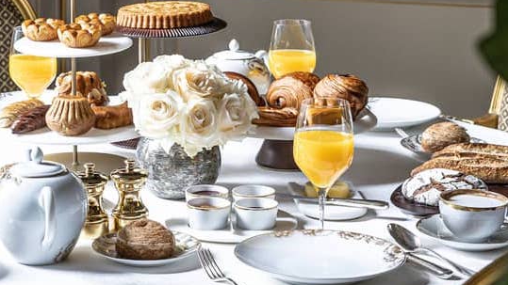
Query: Let me know the depth of the tiered cake stand. Use a full sentence.
Result: The range from the camera to the tiered cake stand is 9.9 feet.
Query: Range to the white saucer @ (228, 232)? Use a full sentence.
Result: The estimated depth of the white saucer @ (228, 232) from the camera is 9.3 feet.
Query: How far away from the viewer does the spot at pixel (424, 143) sit? Use a full sentence.
Result: The camera is separated from the spot at pixel (424, 143) by 11.0 feet.
